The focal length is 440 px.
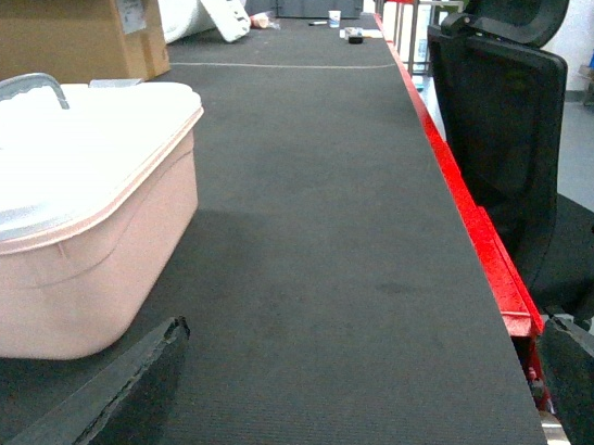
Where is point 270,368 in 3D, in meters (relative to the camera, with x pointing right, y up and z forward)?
(-0.022, -0.122, 0.361)

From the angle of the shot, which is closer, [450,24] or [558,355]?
[558,355]

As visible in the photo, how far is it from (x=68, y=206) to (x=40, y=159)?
3.34 inches

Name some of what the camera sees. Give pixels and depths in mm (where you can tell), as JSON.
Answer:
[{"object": "box", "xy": [76, 256], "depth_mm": 306}, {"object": "black office chair", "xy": [509, 104]}]

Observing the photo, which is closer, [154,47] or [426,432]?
[426,432]

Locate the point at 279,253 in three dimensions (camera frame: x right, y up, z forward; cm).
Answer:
(-2.0, -3.6, 50.6)

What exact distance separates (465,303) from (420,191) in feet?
0.845

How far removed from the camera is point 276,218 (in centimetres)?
57.8

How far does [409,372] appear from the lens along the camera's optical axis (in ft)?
1.154

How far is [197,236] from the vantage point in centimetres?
54.3

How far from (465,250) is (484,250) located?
0.094 feet

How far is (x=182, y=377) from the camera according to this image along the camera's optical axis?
357 millimetres

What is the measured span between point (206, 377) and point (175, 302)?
4.07 inches

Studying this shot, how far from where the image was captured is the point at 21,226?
27.1 cm

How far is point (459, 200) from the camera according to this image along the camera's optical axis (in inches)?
24.46

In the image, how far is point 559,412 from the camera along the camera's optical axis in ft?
0.291

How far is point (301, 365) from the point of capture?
1.191 ft

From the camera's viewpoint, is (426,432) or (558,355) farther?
(426,432)
